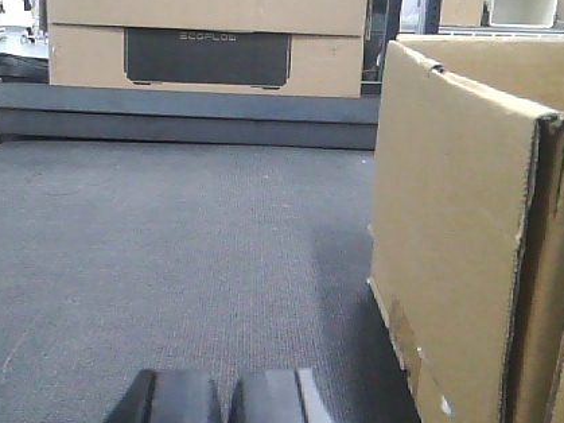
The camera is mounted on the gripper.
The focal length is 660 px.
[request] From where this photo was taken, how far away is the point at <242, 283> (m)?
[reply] About 0.531 meters from the camera.
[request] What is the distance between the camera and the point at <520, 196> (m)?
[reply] Depth: 0.228 meters.
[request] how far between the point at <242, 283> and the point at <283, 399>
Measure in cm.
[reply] My estimate is 44.0 centimeters.
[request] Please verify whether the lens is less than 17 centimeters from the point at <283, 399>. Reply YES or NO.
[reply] YES
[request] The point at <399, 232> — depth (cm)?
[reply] It's 42.8 centimeters away.
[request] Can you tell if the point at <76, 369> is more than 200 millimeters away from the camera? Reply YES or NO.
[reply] YES
